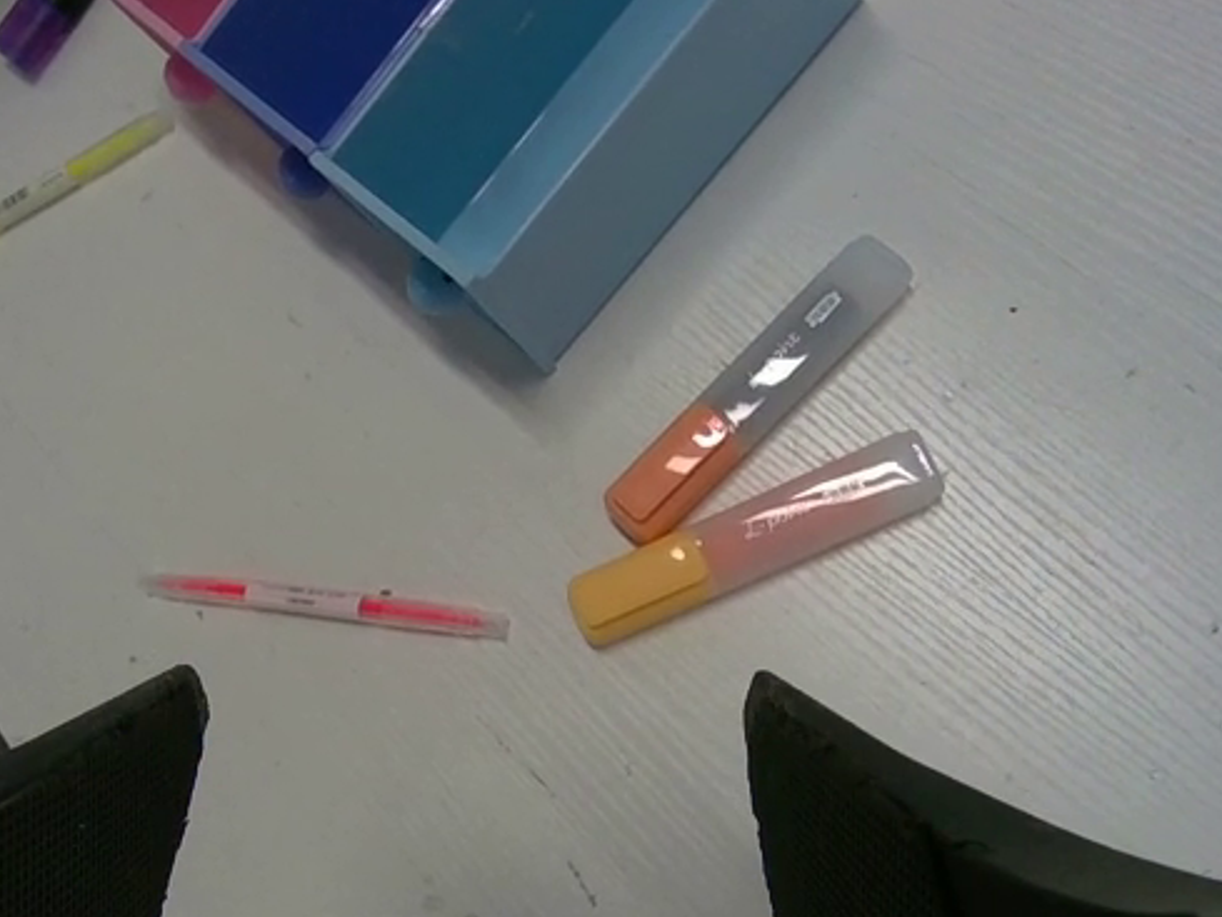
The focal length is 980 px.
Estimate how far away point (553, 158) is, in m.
0.353
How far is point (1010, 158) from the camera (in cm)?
30.1
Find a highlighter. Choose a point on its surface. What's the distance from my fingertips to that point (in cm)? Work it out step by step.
Where the fingertips would meet: at (471, 693), depth ≈ 14.9 cm
Highlighter: at (765, 383), depth ≈ 30.4 cm
Forward = object depth - fingertip depth = 30.4 - 14.9 = 15.5 cm
Right of the fingertips ≈ 8.5 cm
Down from the fingertips ≈ -7.9 cm
Straight-line distance = √(forward² + right² + down²) = √(15.5² + 8.5² + (-7.9)²) = 19.4 cm
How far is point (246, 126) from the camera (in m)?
0.409
